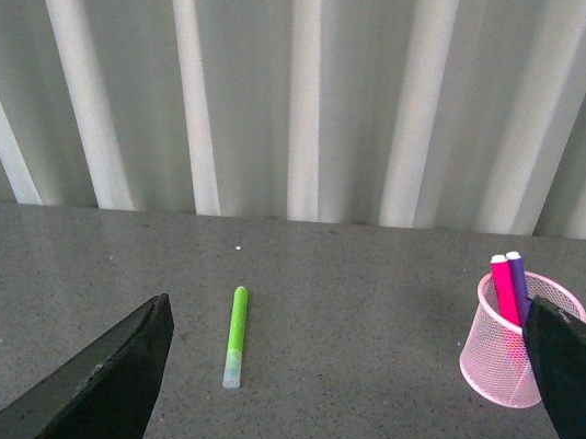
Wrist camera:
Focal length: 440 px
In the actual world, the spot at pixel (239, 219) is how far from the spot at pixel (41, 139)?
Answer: 0.322 m.
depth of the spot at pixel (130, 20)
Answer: 0.573 m.
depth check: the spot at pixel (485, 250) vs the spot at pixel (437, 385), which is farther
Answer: The spot at pixel (485, 250).
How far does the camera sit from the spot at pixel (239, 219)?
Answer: 0.683 m.
